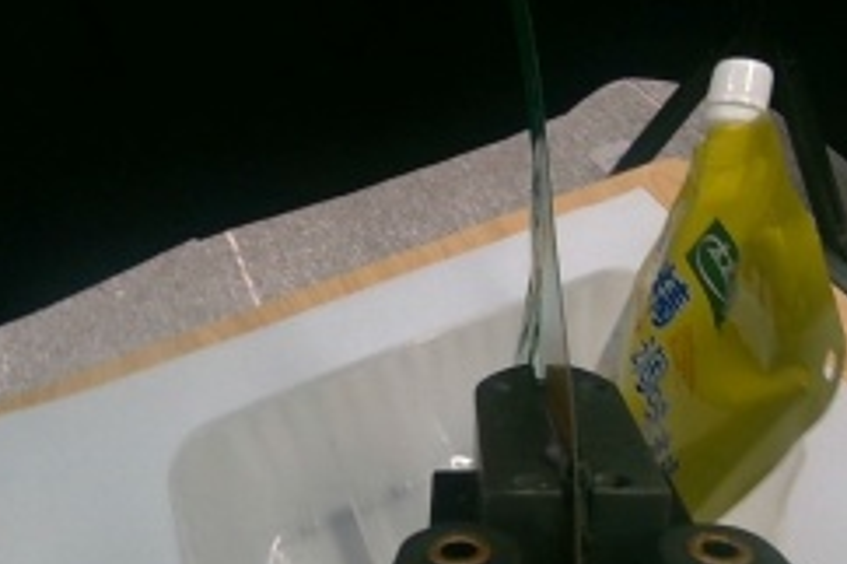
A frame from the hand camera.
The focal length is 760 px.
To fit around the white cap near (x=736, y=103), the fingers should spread 1.9 cm.
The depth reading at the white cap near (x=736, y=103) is 24.9 cm.
